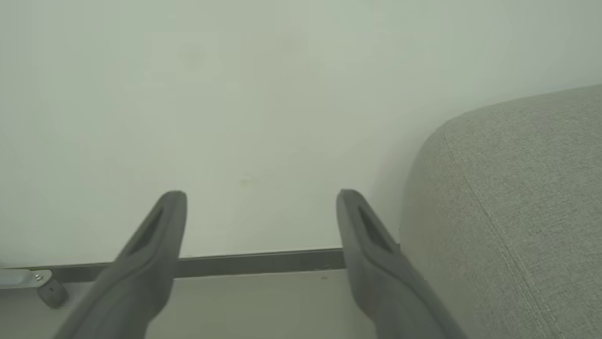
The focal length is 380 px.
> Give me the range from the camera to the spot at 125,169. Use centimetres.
59.7 centimetres
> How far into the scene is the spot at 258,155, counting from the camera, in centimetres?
56.6 centimetres
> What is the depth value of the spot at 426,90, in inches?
19.4 inches
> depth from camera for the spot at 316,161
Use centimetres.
56.6 centimetres
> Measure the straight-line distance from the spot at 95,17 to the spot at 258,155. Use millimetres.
286 millimetres
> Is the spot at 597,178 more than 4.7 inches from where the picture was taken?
Yes
